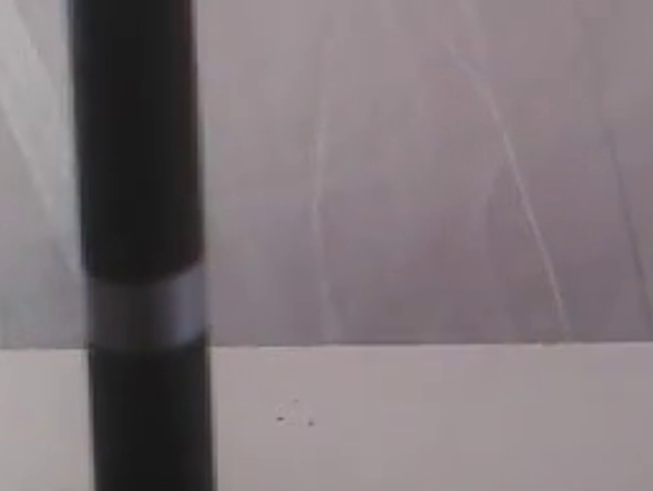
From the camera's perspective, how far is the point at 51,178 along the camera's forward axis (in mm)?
925

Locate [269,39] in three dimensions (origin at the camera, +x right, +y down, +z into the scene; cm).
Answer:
(-3.5, -12.8, 77.8)

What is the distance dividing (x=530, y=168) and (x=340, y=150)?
11.9 cm

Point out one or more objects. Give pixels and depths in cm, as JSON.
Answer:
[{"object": "brush", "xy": [127, 67], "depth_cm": 9.0}]

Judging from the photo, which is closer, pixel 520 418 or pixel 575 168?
pixel 520 418

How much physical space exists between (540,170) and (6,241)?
45.0 cm

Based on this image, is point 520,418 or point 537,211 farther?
point 537,211

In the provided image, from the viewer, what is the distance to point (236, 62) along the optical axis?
79.8 centimetres

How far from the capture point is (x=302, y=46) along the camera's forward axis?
77.0cm

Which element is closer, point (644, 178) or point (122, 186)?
point (122, 186)

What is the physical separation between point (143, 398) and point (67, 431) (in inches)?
26.02

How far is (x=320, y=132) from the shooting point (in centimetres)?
79.3

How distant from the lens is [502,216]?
762mm

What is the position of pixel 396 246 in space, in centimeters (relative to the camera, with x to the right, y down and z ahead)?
(4.3, 0.1, 80.6)

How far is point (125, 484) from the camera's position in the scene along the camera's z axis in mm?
97

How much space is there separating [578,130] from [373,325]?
0.660 feet

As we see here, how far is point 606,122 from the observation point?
70.6 cm

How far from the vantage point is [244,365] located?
76.2 centimetres
